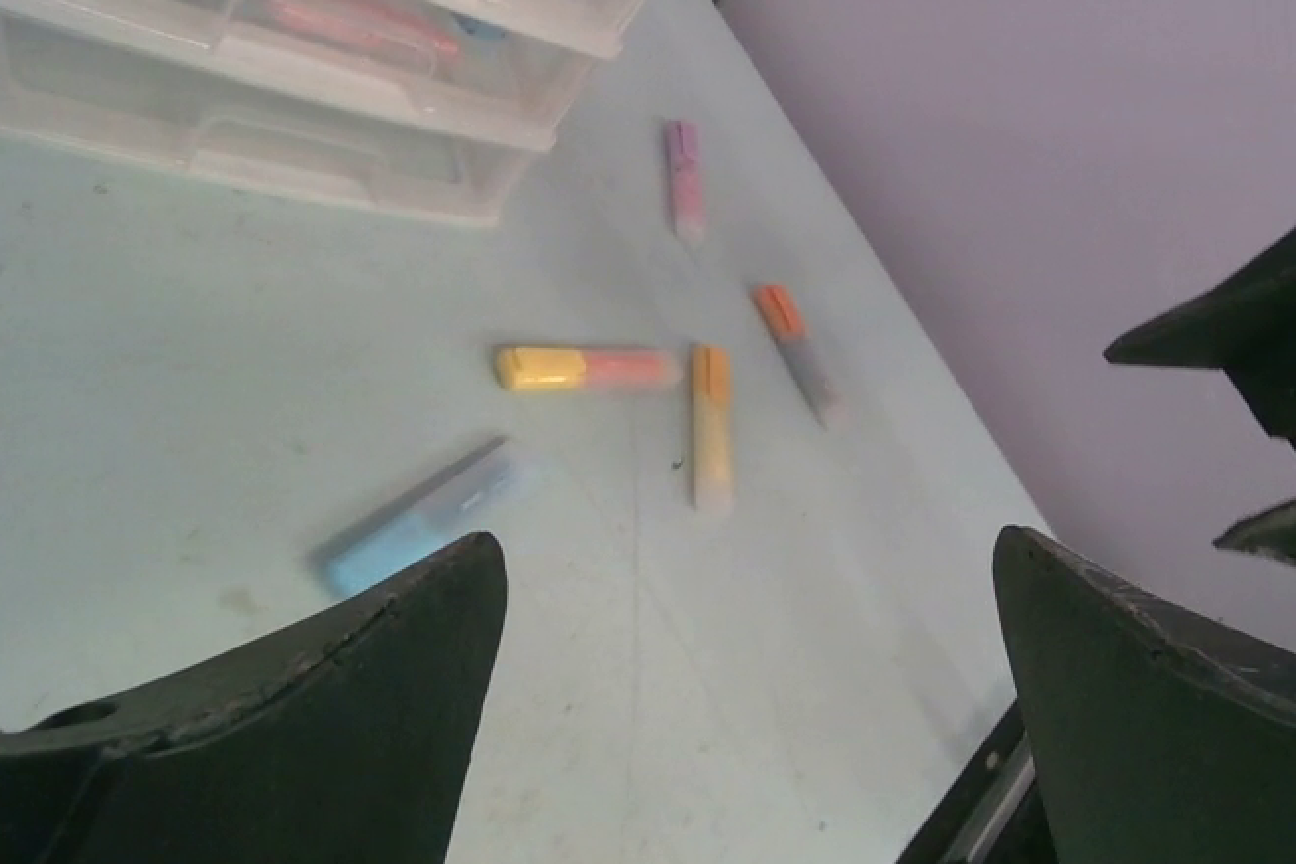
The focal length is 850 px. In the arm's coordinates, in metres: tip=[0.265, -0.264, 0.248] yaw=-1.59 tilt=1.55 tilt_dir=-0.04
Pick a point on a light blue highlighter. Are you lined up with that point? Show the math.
Light blue highlighter: at (426, 520)
Going straight down, the gripper lands at: (318, 825)
Error right in the image ≈ 0.003 m
Error up in the image ≈ 0.119 m
Image right, in the arm's axes = (cos(yaw), sin(yaw)) = (cos(-1.59), sin(-1.59)) = (-0.019, -1.000)
Image up, in the arm's axes = (-sin(yaw), cos(yaw)) = (1.000, -0.019)
Move = error right · image right + error up · image up = 0.003 · (-0.019, -1.000) + 0.119 · (1.000, -0.019) = (0.119, -0.005) m
Goal = tip + move = (0.265, -0.264) + (0.119, -0.005) = (0.384, -0.269) m
Length of the move = √(0.119² + (-0.005)²) = 0.119 m
Lined up (within 0.02 m)? 0.119 ≥ 0.02, so no
